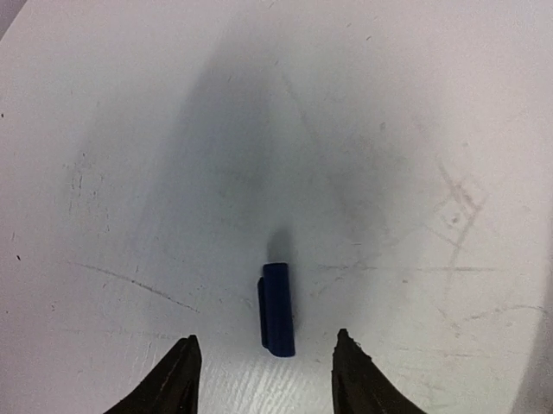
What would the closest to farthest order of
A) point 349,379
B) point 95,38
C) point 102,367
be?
point 349,379 → point 102,367 → point 95,38

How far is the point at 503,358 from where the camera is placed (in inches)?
5.01

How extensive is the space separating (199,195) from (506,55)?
23.5cm

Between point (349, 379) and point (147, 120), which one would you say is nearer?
point (349, 379)

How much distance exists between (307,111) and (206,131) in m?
0.050

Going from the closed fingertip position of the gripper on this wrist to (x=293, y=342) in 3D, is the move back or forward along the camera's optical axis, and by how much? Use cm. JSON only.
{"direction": "forward", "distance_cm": 2.8}

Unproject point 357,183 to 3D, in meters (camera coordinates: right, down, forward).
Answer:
(0.042, -0.009, 0.137)

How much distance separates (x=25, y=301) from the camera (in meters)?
0.125

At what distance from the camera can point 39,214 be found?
13.1cm

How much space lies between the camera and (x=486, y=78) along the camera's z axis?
5.77 inches

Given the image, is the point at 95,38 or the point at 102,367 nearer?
the point at 102,367

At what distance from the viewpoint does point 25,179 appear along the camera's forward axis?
13.3 cm

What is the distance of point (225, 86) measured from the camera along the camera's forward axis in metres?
0.140

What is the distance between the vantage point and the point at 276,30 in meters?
0.145

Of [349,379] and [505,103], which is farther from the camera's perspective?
[505,103]

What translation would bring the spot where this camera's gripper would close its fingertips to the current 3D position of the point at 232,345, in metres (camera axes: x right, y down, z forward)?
(-0.017, 0.016, 0.033)

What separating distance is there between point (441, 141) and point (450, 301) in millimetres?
87

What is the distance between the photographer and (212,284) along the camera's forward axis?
130mm

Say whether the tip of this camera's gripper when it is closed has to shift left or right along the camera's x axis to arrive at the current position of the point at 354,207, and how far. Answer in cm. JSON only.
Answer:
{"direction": "right", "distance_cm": 4.0}

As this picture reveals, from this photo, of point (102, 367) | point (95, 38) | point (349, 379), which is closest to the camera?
point (349, 379)

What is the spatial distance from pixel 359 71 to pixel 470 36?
4.06 inches

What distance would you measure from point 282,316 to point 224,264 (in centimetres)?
3.6

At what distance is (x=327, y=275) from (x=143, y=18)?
18.0 cm

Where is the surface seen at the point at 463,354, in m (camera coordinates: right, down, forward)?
(0.112, 0.088, 0.128)

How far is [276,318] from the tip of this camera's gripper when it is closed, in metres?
0.028

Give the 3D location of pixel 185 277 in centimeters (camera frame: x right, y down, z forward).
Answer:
(-3.9, 3.5, 13.0)

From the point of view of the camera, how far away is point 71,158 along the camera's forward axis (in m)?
0.135
